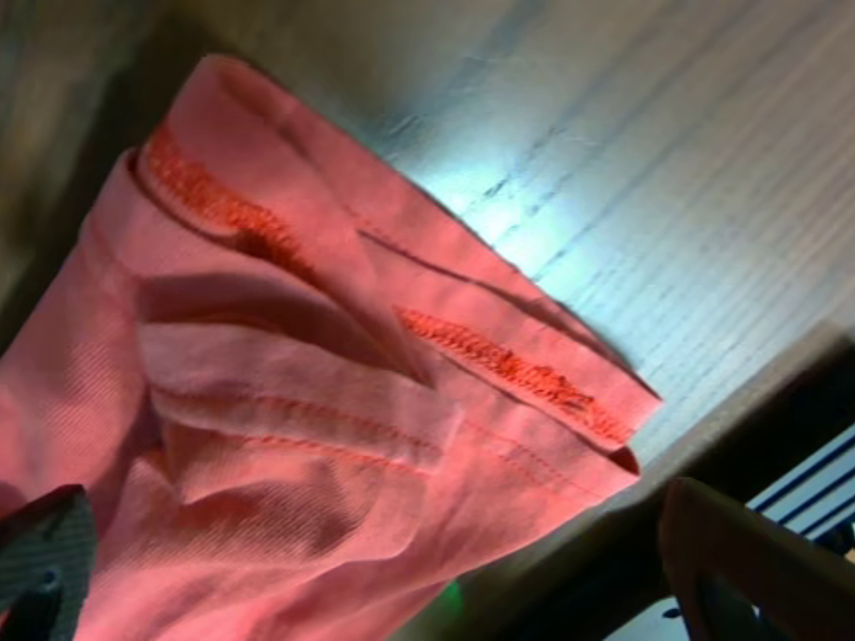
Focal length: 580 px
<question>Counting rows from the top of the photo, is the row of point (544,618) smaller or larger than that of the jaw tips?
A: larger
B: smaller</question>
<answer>A</answer>
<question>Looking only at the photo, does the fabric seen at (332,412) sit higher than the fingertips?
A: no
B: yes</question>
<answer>B</answer>
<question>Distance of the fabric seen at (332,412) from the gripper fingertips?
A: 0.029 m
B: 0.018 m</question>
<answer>A</answer>
